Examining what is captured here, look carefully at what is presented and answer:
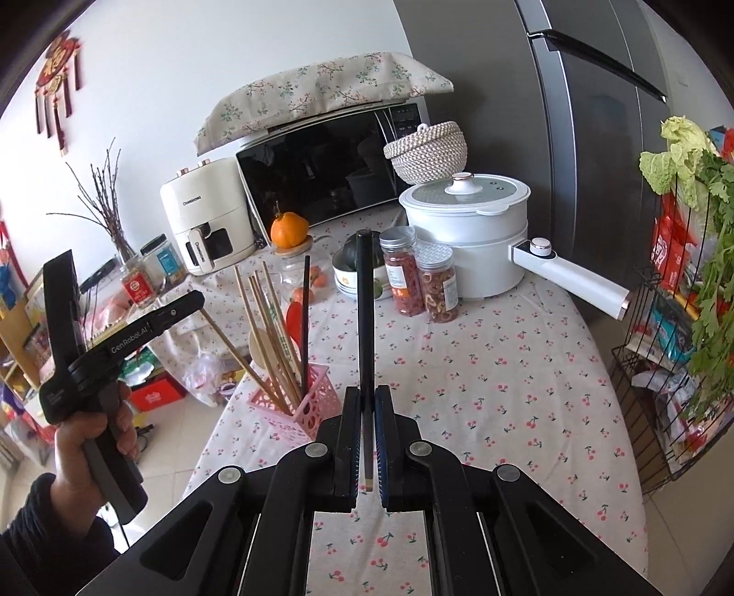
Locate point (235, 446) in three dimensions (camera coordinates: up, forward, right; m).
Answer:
(-0.184, 0.358, -0.199)

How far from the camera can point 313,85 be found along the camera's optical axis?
432mm

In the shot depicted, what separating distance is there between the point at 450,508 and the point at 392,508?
19mm

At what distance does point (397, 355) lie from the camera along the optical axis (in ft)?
1.404

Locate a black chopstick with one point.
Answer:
[365, 312]

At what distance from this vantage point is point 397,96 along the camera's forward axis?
484 mm

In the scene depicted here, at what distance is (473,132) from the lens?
622 millimetres

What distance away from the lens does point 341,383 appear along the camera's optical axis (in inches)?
16.20

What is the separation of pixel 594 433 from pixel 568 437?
3.7 centimetres

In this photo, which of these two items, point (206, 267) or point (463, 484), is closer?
point (463, 484)

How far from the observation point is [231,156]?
0.606 meters

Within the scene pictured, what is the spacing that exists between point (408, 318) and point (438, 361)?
0.115 metres

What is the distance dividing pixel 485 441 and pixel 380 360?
0.661 ft

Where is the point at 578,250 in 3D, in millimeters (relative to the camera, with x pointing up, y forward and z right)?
(165, 496, 472)

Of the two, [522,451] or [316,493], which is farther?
[522,451]

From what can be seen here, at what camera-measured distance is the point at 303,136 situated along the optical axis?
51.4 cm

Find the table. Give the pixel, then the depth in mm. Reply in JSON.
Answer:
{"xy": [505, 367], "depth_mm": 357}

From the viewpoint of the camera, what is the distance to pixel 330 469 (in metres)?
0.071
